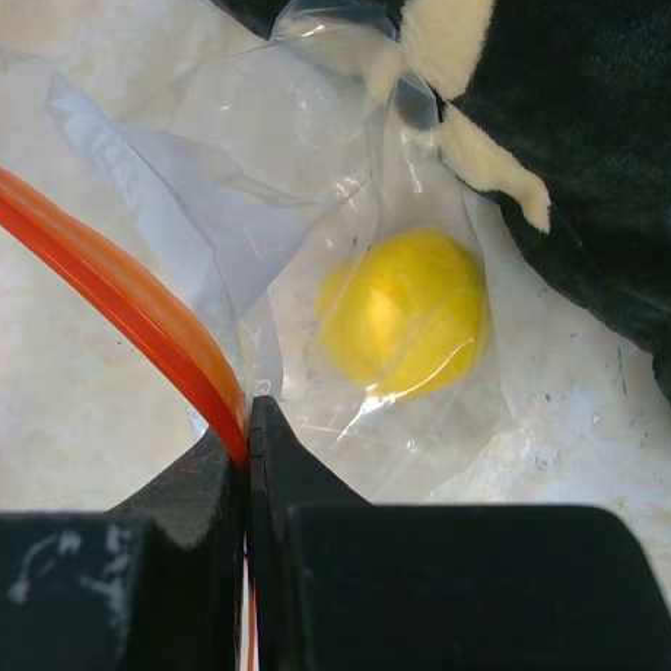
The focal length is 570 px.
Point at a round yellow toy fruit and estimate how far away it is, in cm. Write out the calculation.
Pixel: (404, 328)
Endpoints: (331, 361), (482, 275)
Size in pixels = sqrt((482 - 331)^2 + (361 - 275)^2) = 174 px
True size: about 9.1 cm
Depth = focal length * true size / size in pixels = 570 * 9.1 / 174 = 29.8 cm
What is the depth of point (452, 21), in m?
0.211
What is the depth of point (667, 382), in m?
0.246
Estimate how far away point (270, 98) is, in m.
0.335
